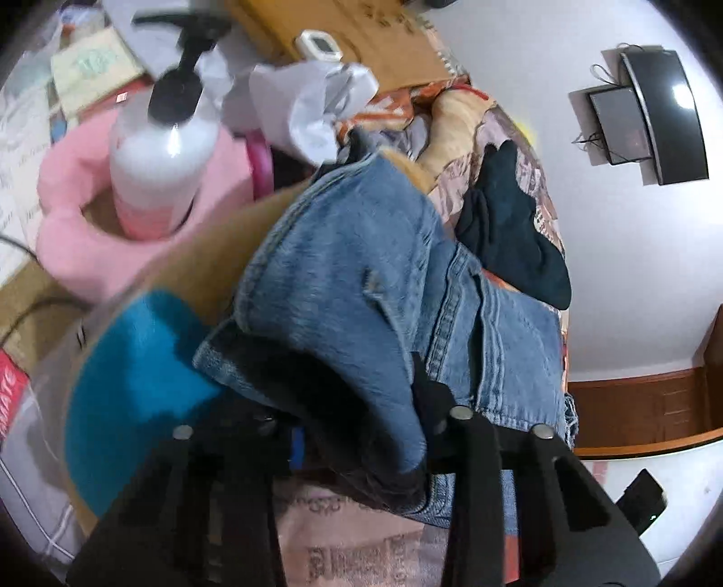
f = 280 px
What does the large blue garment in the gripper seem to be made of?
Denim fabric

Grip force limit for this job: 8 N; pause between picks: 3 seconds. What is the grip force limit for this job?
The grip force limit is 8 N.

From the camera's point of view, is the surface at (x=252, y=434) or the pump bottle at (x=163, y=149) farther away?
The pump bottle at (x=163, y=149).

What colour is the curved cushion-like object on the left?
The curved object on the left is pink.

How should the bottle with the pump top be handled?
Keep upright, grip the body gently

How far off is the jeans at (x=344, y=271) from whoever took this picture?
About 8.6 cm.

